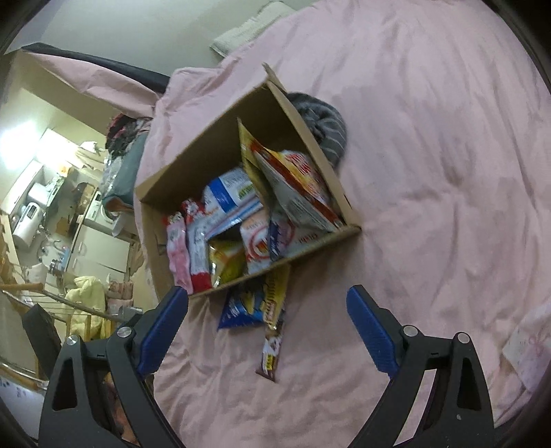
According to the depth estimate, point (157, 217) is 33.3 cm from the camera.
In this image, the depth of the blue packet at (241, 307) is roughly 23.9 cm.
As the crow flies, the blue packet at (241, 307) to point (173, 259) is 13.3 cm.
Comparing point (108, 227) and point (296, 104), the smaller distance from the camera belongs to point (296, 104).
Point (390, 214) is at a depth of 20.2 cm.
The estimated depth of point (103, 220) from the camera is 216.3 cm.
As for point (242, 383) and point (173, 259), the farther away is point (173, 259).
